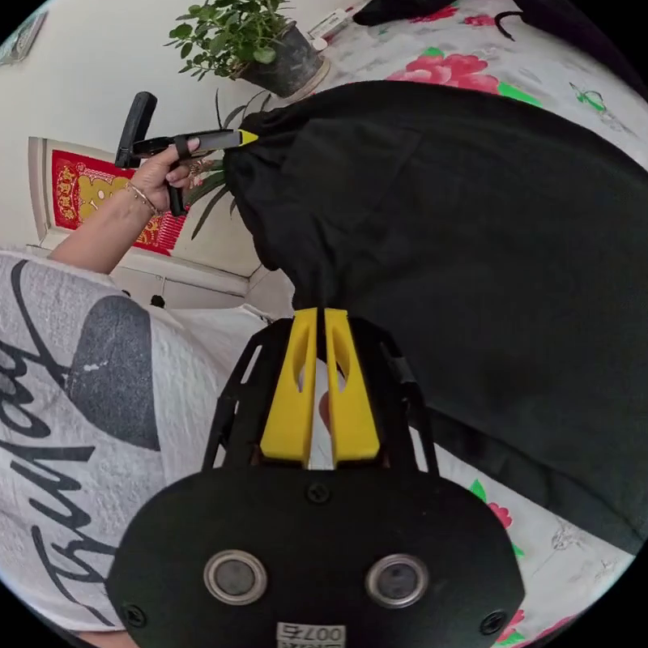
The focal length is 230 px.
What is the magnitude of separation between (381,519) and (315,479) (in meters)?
0.02

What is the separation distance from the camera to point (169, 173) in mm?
226

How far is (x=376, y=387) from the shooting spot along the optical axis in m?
0.08

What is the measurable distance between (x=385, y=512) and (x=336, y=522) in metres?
0.01

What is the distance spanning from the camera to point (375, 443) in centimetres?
6.2

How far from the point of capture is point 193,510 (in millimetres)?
37

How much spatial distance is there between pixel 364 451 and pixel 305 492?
22 mm

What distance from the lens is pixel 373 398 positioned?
0.08 metres

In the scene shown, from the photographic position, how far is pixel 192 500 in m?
0.04

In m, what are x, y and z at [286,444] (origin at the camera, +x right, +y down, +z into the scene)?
(-0.011, 0.036, 0.062)

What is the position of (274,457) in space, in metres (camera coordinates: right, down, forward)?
(-0.014, 0.039, 0.059)

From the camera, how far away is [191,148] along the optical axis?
0.711 ft

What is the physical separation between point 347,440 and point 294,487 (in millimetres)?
23

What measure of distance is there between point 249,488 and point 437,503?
1.81 inches

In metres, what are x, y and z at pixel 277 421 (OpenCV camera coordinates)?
(-0.015, 0.031, 0.068)

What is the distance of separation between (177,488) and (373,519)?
0.05 meters

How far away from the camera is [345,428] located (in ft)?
0.22

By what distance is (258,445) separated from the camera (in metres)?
0.06
